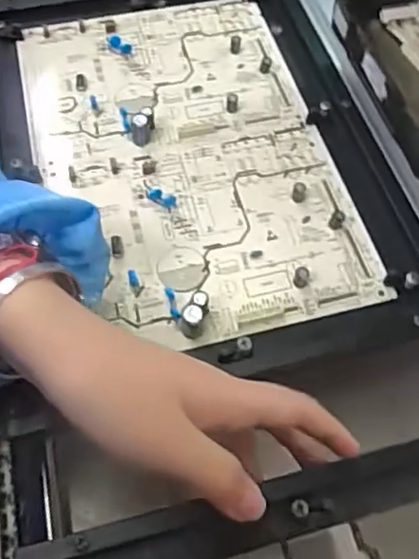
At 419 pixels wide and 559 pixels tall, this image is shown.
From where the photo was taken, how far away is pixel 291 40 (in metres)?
0.47

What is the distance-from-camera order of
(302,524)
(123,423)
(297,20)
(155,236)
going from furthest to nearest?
1. (297,20)
2. (155,236)
3. (302,524)
4. (123,423)

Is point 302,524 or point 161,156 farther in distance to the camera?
point 161,156

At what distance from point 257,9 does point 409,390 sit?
32.4 cm

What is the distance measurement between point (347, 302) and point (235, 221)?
0.09 metres

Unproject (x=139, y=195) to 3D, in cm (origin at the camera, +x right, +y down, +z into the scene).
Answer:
(-4.7, -5.7, 39.7)

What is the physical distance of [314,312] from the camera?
36.2 centimetres

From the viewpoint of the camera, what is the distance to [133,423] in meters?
0.24

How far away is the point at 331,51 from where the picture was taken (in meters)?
0.46

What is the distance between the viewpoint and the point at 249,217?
15.44 inches

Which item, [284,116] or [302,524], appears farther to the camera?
[284,116]

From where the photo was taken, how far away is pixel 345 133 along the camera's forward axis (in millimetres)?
421

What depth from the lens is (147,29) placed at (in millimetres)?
469

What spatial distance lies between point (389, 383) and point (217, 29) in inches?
12.04

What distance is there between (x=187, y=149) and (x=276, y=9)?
0.556ft

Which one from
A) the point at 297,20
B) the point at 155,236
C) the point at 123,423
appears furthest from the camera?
the point at 297,20

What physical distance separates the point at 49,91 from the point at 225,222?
0.566ft

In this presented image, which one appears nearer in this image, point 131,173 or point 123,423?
point 123,423

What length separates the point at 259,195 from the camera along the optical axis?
0.40 meters

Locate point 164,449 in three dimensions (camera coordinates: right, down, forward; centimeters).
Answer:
(-1.7, 6.1, 23.6)

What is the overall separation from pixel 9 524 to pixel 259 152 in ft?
0.87

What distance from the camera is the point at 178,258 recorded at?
377 mm

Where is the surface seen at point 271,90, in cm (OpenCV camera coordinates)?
(4.7, -14.4, 44.4)
